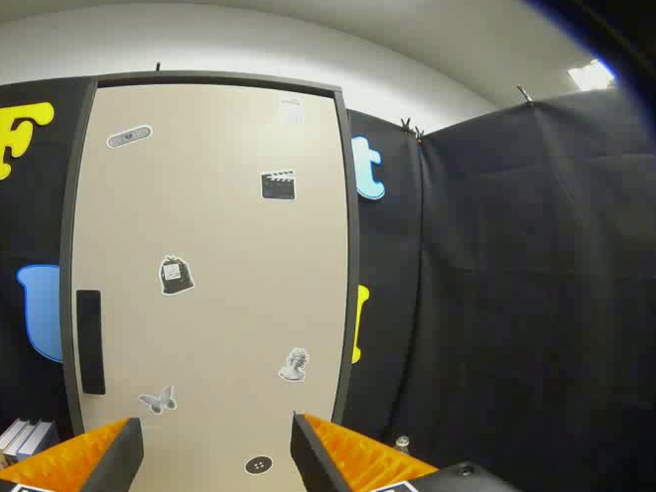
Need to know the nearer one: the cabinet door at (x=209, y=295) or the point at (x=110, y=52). the cabinet door at (x=209, y=295)
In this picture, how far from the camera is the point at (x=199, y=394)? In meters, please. approximately 0.33 meters
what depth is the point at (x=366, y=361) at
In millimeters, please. approximately 1105 millimeters
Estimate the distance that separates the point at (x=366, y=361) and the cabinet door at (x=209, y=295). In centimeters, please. approximately 90 centimeters
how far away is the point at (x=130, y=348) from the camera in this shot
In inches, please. approximately 12 inches
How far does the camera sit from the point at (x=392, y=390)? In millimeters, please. approximately 1171 millimeters
